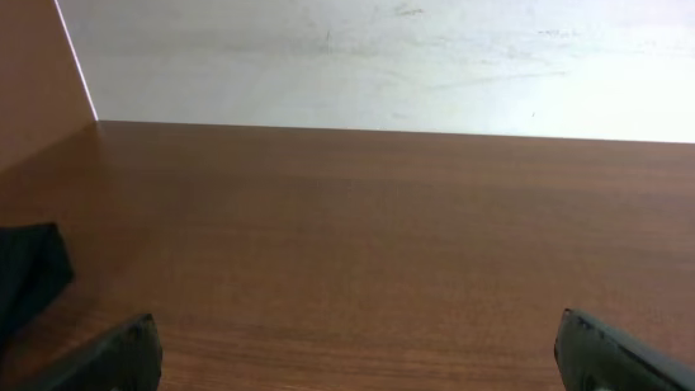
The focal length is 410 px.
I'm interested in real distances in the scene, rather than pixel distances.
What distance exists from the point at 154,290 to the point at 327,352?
164 millimetres

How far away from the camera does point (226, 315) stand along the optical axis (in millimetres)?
327

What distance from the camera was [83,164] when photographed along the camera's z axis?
0.561 meters

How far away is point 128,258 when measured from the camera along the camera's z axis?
38.9cm

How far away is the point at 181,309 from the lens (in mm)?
334

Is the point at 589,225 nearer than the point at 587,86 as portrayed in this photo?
Yes

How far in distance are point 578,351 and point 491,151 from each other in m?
0.499

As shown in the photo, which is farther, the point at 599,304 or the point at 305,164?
the point at 305,164

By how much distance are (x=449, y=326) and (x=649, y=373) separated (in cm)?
25.5

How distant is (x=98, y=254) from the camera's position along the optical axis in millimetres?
396

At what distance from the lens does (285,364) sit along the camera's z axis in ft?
0.940

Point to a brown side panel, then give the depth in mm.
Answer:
(12, 61), 543 mm

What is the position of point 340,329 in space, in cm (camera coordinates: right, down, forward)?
(-0.5, 10.0, 31.0)

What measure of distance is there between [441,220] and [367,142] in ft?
0.671

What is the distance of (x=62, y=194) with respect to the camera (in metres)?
0.494

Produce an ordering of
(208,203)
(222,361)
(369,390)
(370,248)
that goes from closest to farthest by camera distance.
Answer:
(369,390) → (222,361) → (370,248) → (208,203)

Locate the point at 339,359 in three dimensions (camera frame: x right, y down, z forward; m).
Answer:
(-0.005, 0.114, 0.288)

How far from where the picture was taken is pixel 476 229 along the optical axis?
16.14 inches
